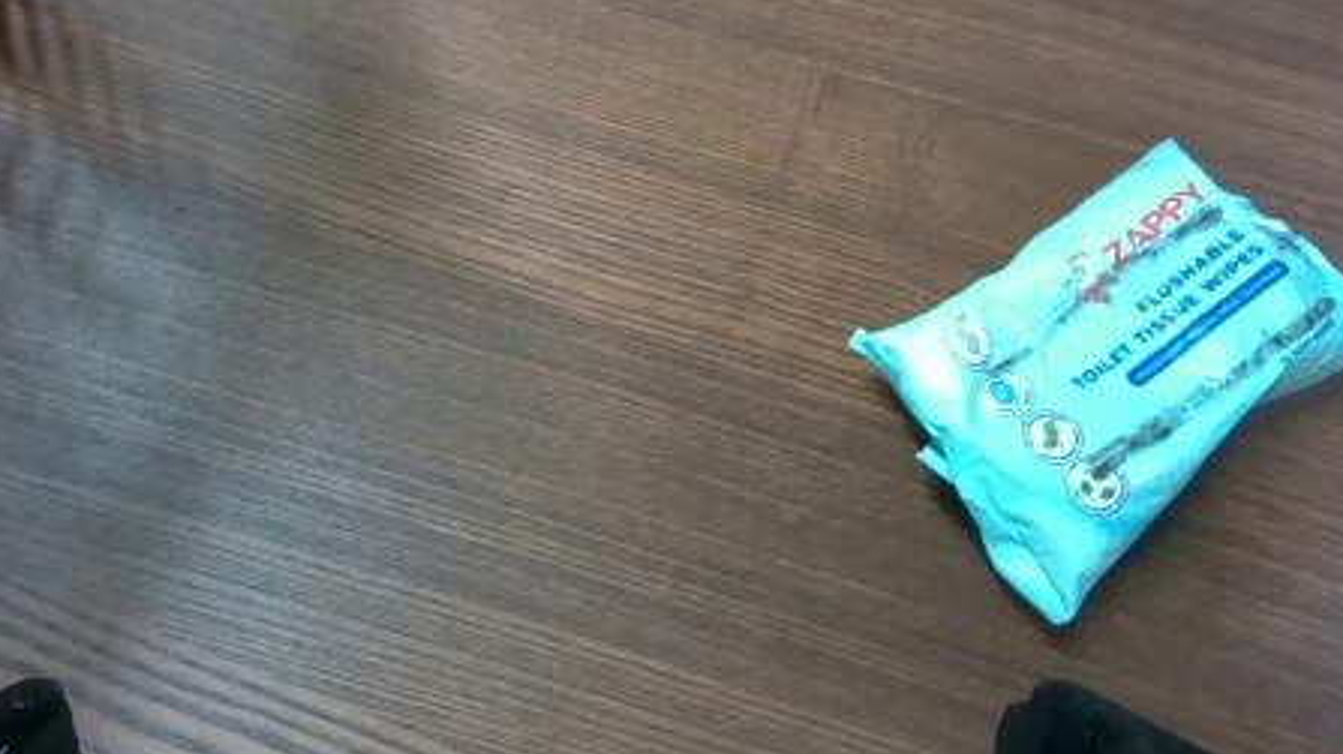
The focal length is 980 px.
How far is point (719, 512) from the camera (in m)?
0.260
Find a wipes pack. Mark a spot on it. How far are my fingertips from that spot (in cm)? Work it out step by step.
Where the fingertips would meet: at (544, 735), depth ≈ 9.5 cm
Wipes pack: at (1170, 310), depth ≈ 24.2 cm
Forward = object depth − fingertip depth = 24.2 − 9.5 = 14.7 cm
Right of the fingertips ≈ 15.5 cm
Down from the fingertips ≈ -5.4 cm
Total distance = √(forward² + right² + down²) = √(14.7² + 15.5² + (-5.4)²) = 22.0 cm
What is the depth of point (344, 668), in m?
0.247
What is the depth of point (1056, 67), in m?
0.304
